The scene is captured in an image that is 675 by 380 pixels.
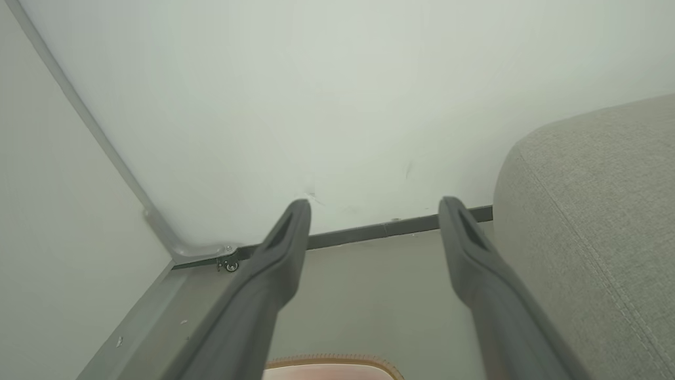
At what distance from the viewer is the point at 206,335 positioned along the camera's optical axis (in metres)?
0.067

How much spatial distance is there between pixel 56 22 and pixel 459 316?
1.111 meters

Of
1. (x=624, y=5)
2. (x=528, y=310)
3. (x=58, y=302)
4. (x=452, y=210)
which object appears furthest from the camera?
(x=58, y=302)

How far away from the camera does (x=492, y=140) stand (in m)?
0.731

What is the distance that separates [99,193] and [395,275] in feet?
2.585

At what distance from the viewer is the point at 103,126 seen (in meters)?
0.889

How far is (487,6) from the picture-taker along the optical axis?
1.958ft

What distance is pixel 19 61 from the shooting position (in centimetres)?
75.0

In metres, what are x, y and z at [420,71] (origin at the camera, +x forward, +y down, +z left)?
(0.680, -0.249, -0.175)

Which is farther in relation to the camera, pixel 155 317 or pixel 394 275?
pixel 155 317

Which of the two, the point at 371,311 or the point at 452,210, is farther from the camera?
the point at 371,311

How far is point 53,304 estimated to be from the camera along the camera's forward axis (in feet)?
2.320

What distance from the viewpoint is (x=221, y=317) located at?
2.76 inches

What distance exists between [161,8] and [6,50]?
0.369m

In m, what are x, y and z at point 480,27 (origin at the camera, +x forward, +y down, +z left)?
(0.618, -0.316, -0.279)

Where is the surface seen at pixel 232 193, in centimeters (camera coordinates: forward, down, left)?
(93.4, 1.0, 29.4)

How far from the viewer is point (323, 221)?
938mm

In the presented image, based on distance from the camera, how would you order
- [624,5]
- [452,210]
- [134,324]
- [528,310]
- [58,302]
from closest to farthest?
[528,310]
[452,210]
[624,5]
[58,302]
[134,324]

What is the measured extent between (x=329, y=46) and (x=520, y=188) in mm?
481

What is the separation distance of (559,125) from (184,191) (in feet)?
3.021

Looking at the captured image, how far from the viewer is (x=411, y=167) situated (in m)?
0.803

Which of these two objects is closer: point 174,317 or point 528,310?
point 528,310

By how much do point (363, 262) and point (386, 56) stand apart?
1.676 ft
